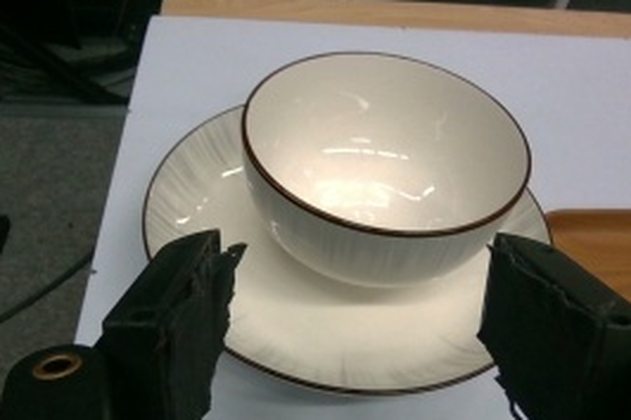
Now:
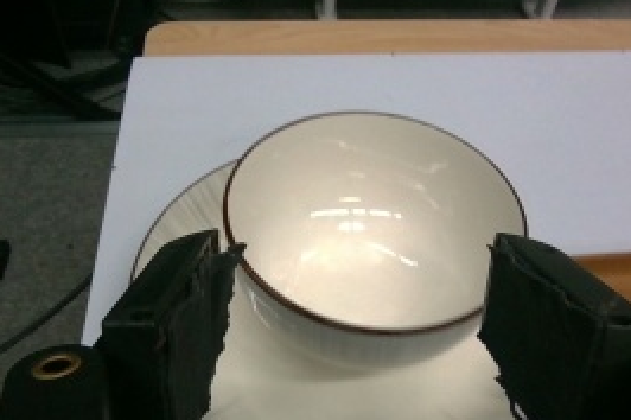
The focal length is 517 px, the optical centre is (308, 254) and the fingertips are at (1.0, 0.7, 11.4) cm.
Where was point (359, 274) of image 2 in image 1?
[366, 204]
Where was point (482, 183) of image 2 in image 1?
[492, 128]
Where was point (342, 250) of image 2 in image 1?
[351, 185]
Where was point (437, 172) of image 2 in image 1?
[448, 117]
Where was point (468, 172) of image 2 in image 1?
[479, 117]
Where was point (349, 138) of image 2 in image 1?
[361, 81]
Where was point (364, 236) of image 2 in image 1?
[373, 172]
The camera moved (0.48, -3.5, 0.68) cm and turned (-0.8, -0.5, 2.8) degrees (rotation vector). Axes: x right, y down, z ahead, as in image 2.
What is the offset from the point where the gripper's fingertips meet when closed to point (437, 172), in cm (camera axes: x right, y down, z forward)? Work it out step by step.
In image 1: (448, 117)
Lens distortion: small
Corrected for the turn = (448, 117) rotated by (0.8, 0.5, -2.8) degrees = (446, 102)
Disparity in y = 102 - 172 = -70 px
Pixels from centre = 102 - 254 = -152 px
Depth = (focal length * move down - pixels from centre * move ahead) / disparity = (517 * (-3.5) - (-152) * 0.68) / (-70) = (-1809.5 - (-103.36)) / (-70) = -1706.14 / (-70) = 24.4 cm
Right of the camera = (x - centre x) * depth / focal length = (437 - 308) * 24.4 / 517 = 6.1 cm
Down from the camera = (y - centre y) * depth / focal length = (172 - 254) * 24.4 / 517 = -3.9 cm
From the fingertips = (right, down, depth) - fingertips = (6.1, -3.9, 24.4) - (1.0, 0.7, 11.4) = (5.1, -4.6, 13.0) cm
If I closed now, would that point be between the fingertips? no
